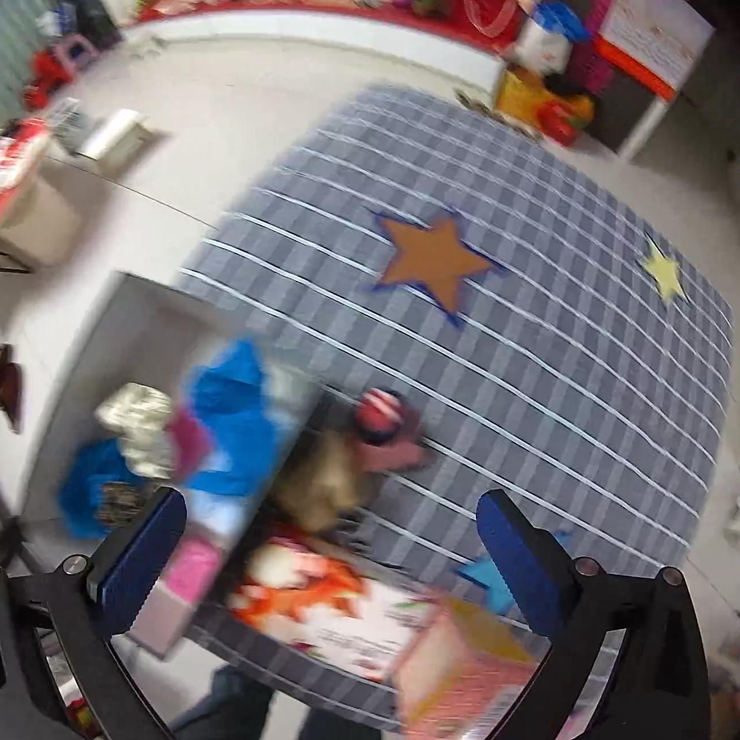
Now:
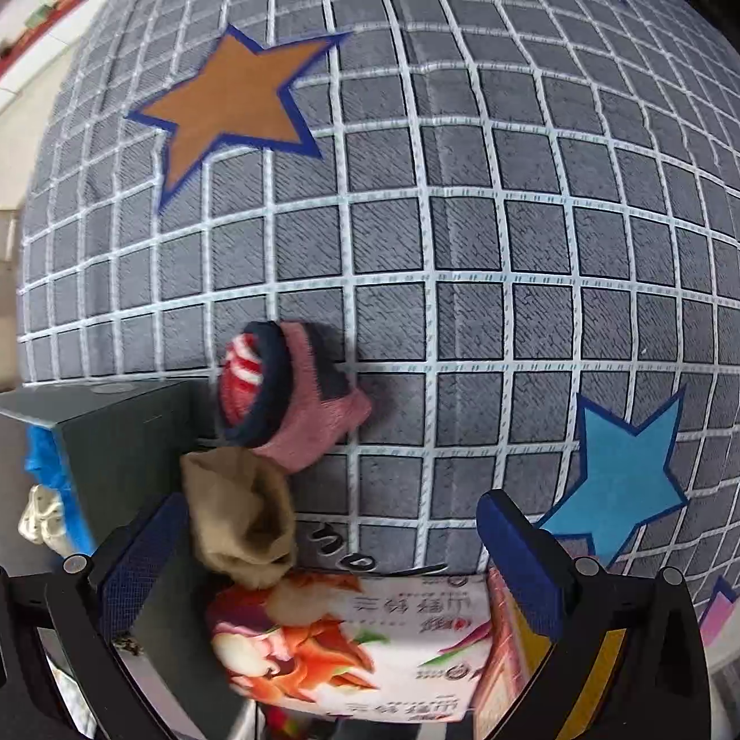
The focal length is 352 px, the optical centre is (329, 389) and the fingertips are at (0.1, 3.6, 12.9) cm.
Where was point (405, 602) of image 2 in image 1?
[386, 574]
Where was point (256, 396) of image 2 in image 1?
[388, 425]
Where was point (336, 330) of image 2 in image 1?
[418, 415]
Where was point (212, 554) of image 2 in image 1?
[321, 488]
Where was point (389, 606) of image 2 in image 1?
[378, 571]
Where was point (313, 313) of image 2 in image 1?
[413, 401]
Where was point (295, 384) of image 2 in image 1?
[404, 428]
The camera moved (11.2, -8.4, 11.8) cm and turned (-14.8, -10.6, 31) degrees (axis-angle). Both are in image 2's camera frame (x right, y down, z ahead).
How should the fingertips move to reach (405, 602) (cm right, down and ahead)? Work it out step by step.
In image 1: (386, 574)
Lens distortion: significant, but it mostly cancels in the depth
With the camera's turn undone = (386, 574) rotated by (14.8, 10.6, -31) degrees = (510, 412)
Disparity in y = 412 − 602 = -190 px
Pixels from centre = 412 − 389 = 23 px
Depth = (focal length × move down − pixels from centre × move ahead) ÷ disparity = (352 × (-8.4) − 23 × 11.8) ÷ (-190) = (-2956.8 − 271.4) ÷ (-190) = -3228.2 ÷ (-190) = 17.0 cm
Right of the camera ≈ 4.3 cm
Down from the camera ≈ 12.1 cm
From the fingertips = (right, down, depth) − fingertips = (4.3, 12.1, 17.0) − (0.1, 3.6, 12.9) = (4.2, 8.5, 4.1) cm
Would closing now pinch that exact spot? no
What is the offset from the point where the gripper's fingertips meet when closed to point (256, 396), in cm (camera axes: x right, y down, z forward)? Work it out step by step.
In image 1: (388, 425)
Lens distortion: small
With the camera's turn undone = (388, 425) rotated by (14.8, 10.6, -31) degrees = (443, 281)
Disparity in x = 443 − 256 = 187 px
Pixels from centre = 443 − 329 = 114 px
Depth = (focal length × move right − pixels from centre × move ahead) ÷ disparity = (352 × 11.2 − 114 × 11.8) ÷ 187 = (3942.4 − 1345.2) ÷ 187 = 2597.2 ÷ 187 = 13.9 cm
Right of the camera = (x − centre x) × depth ÷ focal length = (256 − 329) × 13.9 ÷ 352 = -2.9 cm
Down from the camera = (y − centre y) × depth ÷ focal length = (396 − 389) × 13.9 ÷ 352 = 0.3 cm
From the fingertips = (right, down, depth) − fingertips = (-2.9, 0.3, 13.9) − (0.1, 3.6, 12.9) = (-3.0, -3.3, 1.0) cm
Would closing now pinch that exact spot? no
